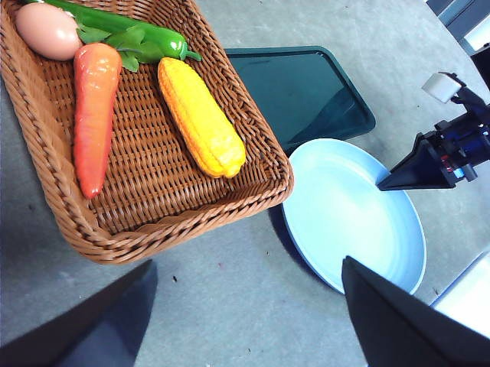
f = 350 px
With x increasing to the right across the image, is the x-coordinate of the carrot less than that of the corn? Yes
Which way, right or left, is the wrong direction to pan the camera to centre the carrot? Right
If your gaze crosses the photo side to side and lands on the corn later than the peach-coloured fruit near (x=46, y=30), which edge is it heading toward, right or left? Right
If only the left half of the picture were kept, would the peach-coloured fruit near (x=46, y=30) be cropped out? No
